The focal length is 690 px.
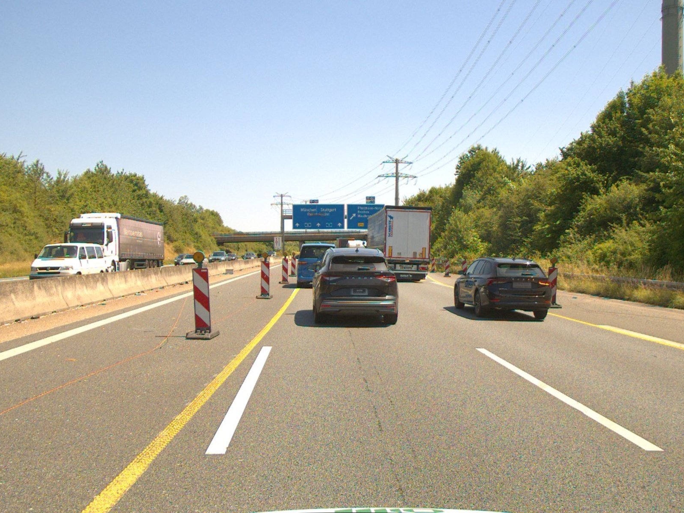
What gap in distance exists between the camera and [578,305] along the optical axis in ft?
70.9

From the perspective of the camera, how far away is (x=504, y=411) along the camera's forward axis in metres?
6.82

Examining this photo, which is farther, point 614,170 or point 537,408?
point 614,170

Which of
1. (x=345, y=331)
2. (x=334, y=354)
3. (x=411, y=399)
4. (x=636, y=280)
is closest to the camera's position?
(x=411, y=399)

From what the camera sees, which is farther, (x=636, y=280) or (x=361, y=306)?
(x=636, y=280)

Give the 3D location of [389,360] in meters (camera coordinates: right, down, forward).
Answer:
(0.69, 1.43, 9.94)

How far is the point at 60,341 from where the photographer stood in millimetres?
11606

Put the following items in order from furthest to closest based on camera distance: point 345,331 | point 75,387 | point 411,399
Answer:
point 345,331 > point 75,387 > point 411,399

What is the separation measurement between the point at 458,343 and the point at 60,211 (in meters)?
74.1

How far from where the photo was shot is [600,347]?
38.6 ft

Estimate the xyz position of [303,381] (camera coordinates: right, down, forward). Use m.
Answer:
(-0.45, 1.42, 8.18)

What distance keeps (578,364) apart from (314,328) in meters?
5.85

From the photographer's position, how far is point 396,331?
13.6 metres

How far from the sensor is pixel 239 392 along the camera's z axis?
299 inches

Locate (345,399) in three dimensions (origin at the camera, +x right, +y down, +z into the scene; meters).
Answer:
(0.04, 1.44, 7.27)

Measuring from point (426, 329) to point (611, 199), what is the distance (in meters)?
29.7

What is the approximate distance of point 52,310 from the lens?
54.2 ft

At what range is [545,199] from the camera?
53235mm

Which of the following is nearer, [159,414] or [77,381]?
[159,414]

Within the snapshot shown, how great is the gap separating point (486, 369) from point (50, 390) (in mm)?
5370

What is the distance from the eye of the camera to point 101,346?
11082 mm

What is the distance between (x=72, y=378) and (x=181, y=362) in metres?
1.60

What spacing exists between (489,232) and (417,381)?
5749 centimetres
